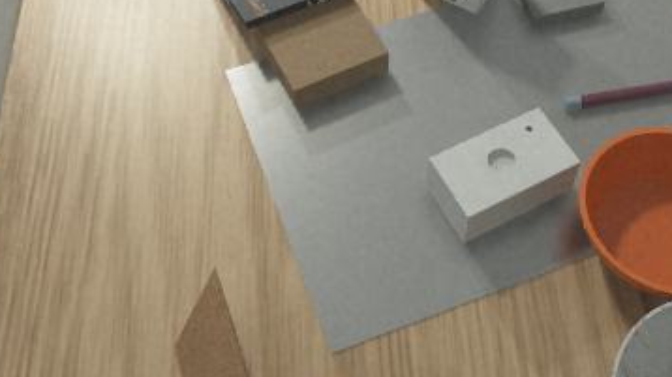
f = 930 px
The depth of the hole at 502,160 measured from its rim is 5 mm.
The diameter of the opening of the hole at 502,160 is 21 mm.
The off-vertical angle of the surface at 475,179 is 90°.
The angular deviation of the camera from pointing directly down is 30°.
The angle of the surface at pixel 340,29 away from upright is 90°.
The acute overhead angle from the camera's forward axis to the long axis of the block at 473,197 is 66°.
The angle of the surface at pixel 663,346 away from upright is 41°.
